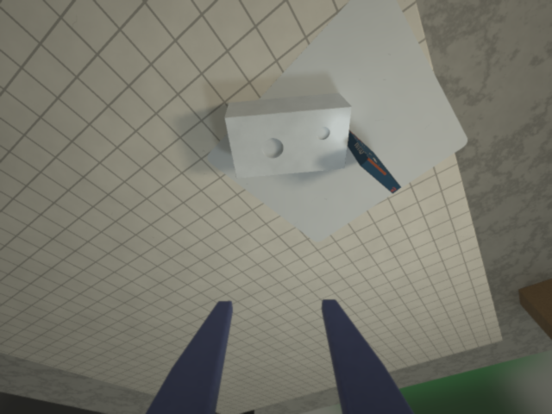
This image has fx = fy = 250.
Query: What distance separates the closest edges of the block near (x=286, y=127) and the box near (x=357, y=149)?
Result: around 5 mm
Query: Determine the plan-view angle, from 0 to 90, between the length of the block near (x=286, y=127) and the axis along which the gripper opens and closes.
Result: around 3 deg
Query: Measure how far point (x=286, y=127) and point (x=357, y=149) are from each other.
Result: around 91 mm
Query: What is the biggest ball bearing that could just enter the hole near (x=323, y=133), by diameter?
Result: around 16 mm
